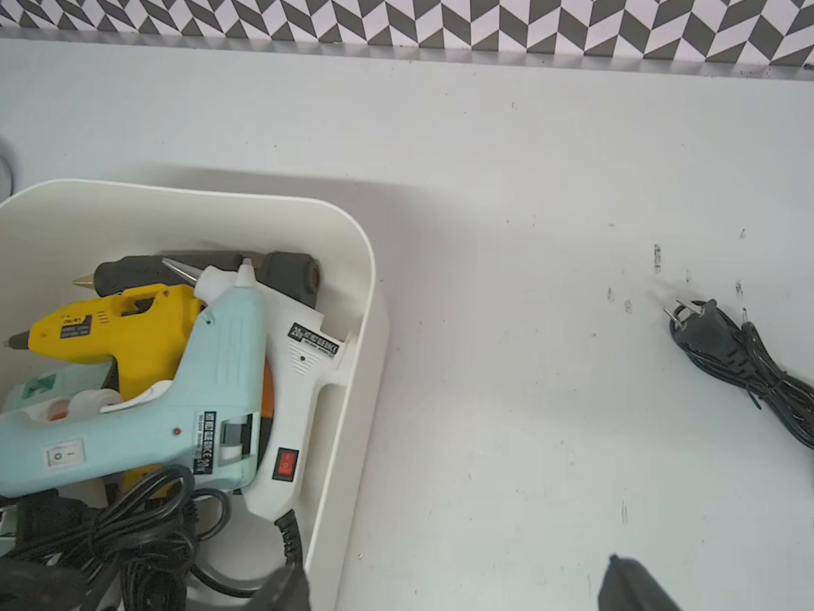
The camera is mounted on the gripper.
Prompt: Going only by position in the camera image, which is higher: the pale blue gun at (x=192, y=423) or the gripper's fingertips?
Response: the pale blue gun at (x=192, y=423)

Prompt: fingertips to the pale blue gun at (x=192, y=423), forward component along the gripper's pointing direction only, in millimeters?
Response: 125 mm

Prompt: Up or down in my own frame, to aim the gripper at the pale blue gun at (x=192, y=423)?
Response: down

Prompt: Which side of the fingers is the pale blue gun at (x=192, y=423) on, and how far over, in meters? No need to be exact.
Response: left 0.11 m

